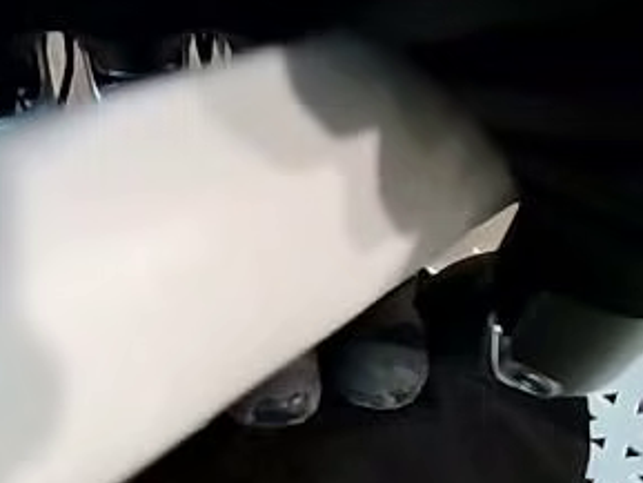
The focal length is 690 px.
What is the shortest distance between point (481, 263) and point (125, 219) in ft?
0.208

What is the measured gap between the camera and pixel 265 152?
0.066m

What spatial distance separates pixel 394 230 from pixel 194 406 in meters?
0.029

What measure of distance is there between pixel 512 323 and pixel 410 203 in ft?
0.097

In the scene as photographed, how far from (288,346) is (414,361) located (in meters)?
0.042

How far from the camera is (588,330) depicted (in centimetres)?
8.9

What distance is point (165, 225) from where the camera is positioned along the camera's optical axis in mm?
61

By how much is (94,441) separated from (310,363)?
49 mm

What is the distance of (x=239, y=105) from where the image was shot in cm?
6.6

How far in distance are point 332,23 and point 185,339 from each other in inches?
1.25

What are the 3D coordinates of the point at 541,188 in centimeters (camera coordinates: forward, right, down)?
(7.8, 2.3, -0.5)

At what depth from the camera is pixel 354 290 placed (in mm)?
76

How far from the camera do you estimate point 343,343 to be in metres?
0.108

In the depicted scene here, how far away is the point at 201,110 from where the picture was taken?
0.064 m

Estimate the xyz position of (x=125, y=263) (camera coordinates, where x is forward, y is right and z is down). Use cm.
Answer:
(5.9, -1.7, 0.2)

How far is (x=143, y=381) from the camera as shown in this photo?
0.199ft

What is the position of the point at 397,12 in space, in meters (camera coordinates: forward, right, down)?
(0.065, 0.006, -0.020)

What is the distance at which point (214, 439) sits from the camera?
0.408ft
